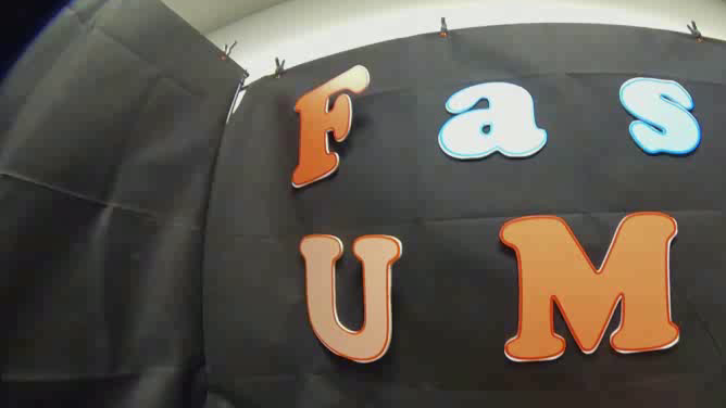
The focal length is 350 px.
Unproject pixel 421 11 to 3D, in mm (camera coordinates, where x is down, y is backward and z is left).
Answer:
(-798, -1072, -135)

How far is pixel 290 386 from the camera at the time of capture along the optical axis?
83.1 cm

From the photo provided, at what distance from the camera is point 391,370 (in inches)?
28.17

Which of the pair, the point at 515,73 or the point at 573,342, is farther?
the point at 515,73

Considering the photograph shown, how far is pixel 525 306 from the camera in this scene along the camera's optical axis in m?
0.596

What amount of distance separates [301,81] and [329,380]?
1.006 metres

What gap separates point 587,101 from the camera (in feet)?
2.188

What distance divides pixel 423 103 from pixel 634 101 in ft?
1.741

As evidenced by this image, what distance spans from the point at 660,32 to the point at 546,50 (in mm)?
385

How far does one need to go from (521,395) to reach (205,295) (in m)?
0.864

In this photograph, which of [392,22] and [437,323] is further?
[392,22]

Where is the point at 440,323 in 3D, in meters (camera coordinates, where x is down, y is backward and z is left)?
(0.290, -0.686, -0.159)

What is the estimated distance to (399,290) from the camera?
2.463 ft

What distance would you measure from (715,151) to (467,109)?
622 mm

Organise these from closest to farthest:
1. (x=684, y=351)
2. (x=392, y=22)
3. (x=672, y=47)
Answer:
1. (x=684, y=351)
2. (x=672, y=47)
3. (x=392, y=22)

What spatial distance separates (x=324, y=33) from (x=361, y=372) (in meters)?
1.293

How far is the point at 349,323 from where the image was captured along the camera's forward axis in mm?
794

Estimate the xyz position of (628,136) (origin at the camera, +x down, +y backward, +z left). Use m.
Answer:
(-0.205, -0.593, -0.558)

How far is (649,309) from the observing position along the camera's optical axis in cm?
46.4

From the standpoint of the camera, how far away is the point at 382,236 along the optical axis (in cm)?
80.2

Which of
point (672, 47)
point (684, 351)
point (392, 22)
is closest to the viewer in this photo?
point (684, 351)

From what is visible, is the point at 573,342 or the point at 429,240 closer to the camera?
the point at 573,342

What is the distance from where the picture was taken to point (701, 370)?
358mm
